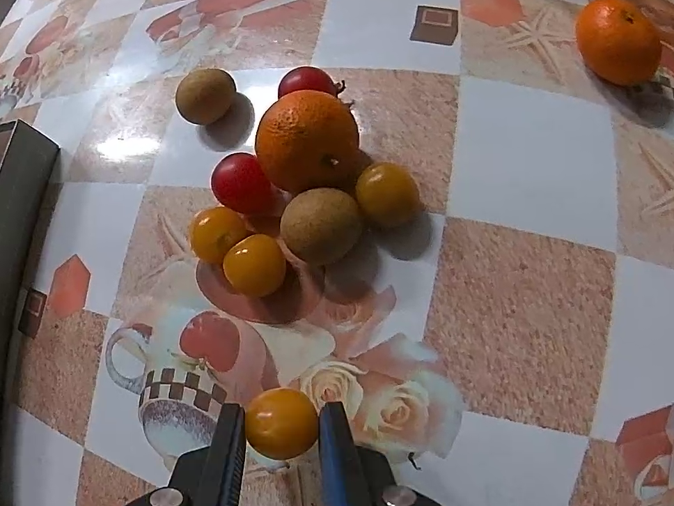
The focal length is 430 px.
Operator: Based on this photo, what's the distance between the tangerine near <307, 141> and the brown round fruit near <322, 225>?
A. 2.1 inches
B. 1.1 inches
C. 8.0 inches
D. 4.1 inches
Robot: B
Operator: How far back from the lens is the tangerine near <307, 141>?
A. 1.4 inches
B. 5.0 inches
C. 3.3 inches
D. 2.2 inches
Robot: B
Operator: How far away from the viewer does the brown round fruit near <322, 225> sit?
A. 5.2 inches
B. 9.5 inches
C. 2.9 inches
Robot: A
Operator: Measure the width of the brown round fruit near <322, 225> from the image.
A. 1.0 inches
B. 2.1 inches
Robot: A
